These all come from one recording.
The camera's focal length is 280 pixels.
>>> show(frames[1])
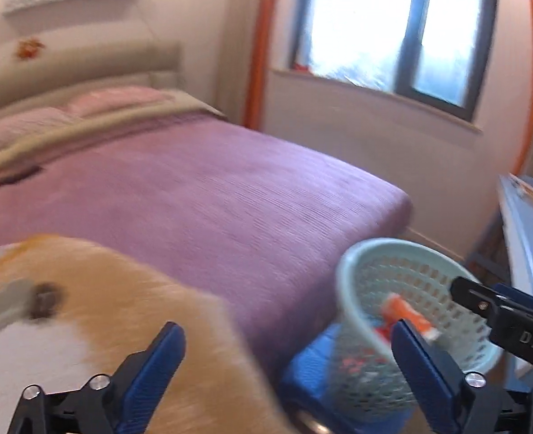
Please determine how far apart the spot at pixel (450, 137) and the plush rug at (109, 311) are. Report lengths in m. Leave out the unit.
1.82
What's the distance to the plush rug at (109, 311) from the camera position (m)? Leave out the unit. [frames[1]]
0.22
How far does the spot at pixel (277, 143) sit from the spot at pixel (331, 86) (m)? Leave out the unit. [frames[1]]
0.80
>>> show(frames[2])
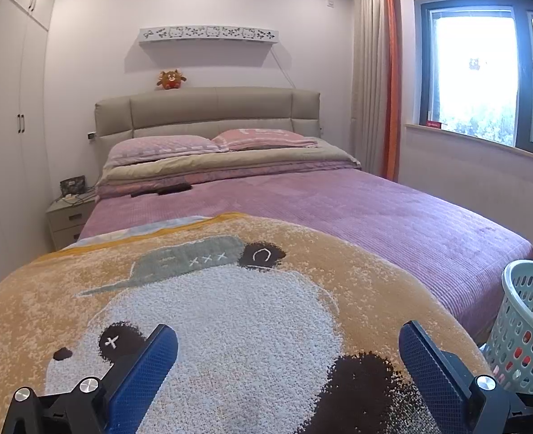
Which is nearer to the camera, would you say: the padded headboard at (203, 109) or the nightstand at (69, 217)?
nightstand
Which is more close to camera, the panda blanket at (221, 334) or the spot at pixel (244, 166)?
panda blanket at (221, 334)
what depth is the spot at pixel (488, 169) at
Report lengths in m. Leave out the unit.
1.45
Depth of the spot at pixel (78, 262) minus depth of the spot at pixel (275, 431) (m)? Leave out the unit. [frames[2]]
0.17
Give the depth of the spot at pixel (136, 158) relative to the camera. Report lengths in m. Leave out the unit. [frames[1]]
1.09
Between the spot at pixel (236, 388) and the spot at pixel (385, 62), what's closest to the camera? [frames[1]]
spot at pixel (236, 388)
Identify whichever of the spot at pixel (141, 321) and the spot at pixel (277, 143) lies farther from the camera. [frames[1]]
spot at pixel (277, 143)
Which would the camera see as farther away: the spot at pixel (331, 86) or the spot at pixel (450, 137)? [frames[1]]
spot at pixel (331, 86)
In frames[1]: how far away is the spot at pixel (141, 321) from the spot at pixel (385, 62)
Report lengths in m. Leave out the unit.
2.04
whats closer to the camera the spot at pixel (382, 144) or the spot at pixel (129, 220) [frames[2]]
spot at pixel (129, 220)
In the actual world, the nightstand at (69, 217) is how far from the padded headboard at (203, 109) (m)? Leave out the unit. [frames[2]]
1.28
